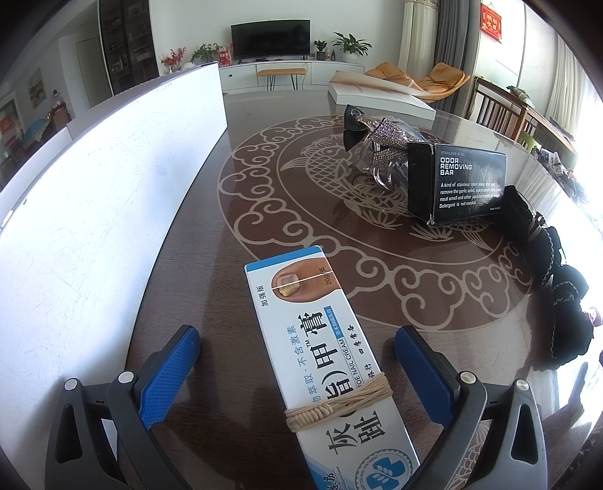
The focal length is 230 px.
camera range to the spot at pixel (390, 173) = 17 centimeters.
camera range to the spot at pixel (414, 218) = 17 centimeters.
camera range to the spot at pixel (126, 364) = 10 centimeters.
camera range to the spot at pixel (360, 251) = 15 centimeters.
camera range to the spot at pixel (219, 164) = 22 centimeters.
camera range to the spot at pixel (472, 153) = 12 centimeters.
